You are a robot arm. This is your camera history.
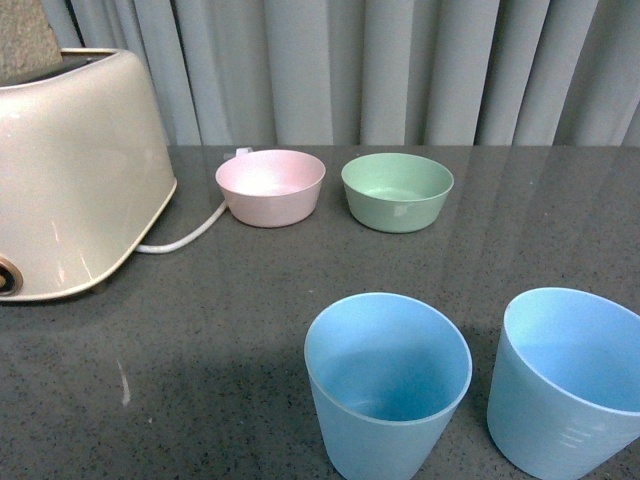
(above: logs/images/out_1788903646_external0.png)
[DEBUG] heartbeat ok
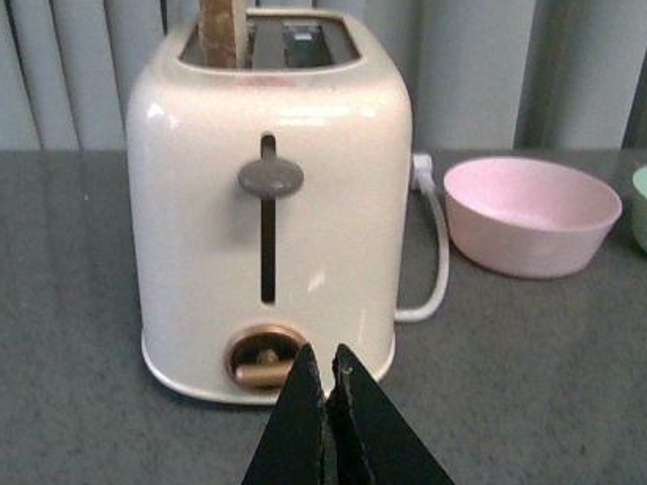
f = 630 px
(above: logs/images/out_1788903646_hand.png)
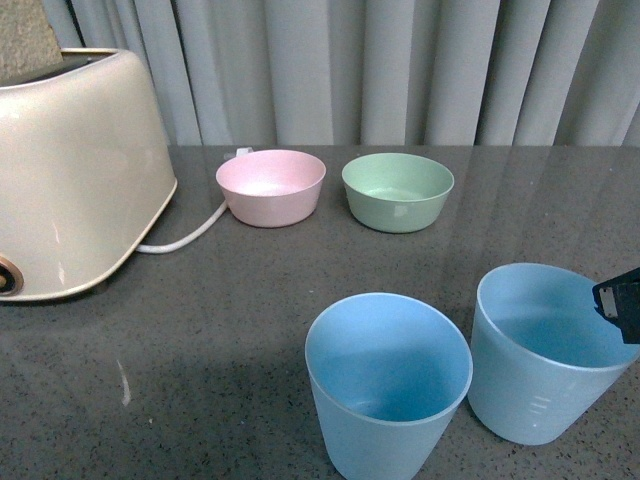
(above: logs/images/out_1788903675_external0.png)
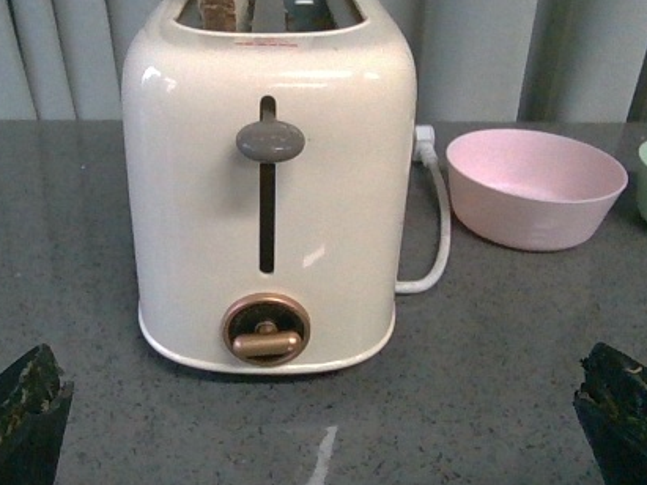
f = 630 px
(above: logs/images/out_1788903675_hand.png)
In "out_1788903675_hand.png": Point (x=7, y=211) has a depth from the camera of 44 centimeters.
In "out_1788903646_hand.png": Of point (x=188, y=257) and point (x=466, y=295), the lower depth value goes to point (x=188, y=257).
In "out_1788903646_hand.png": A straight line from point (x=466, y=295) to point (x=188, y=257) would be 22 centimeters long.
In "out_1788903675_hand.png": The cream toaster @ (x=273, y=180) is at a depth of 24 centimeters.
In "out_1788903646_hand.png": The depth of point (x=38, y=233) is 46 centimeters.
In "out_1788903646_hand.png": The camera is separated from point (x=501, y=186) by 51 centimeters.
